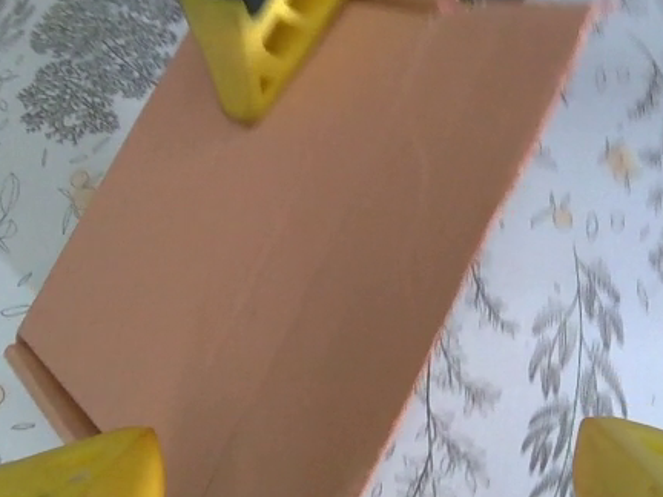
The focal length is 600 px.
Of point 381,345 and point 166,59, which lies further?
point 166,59

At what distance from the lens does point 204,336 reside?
6.05 inches

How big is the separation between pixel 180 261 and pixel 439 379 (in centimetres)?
11.0

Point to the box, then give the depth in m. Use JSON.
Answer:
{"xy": [306, 281], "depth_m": 0.138}

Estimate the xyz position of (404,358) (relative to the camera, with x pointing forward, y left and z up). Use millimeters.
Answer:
(117, -14, -21)

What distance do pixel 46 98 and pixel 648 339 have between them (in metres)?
0.293

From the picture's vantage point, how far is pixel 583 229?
24.4 centimetres

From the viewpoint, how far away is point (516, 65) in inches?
4.60

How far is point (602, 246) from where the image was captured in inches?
9.46

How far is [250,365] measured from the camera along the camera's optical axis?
0.467 feet

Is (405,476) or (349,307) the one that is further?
(405,476)

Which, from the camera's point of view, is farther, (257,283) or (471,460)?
(471,460)

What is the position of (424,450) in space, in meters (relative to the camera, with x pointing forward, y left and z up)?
(0.214, -0.033, -0.072)

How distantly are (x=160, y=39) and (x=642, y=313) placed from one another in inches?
10.29

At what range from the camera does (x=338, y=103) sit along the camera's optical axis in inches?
5.79

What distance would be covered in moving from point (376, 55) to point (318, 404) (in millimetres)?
82

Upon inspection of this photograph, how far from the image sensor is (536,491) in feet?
0.671

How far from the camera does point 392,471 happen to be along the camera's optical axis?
21.2 cm
